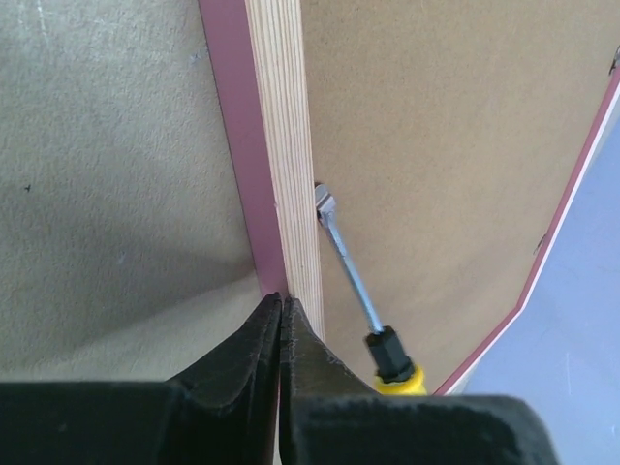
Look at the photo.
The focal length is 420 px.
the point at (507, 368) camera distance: 63.7 centimetres.
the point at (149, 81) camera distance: 9.8 centimetres.
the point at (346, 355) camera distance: 22.9 centimetres.
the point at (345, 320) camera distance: 21.2 centimetres.
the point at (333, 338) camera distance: 21.3 centimetres.
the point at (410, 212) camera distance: 21.2 centimetres.
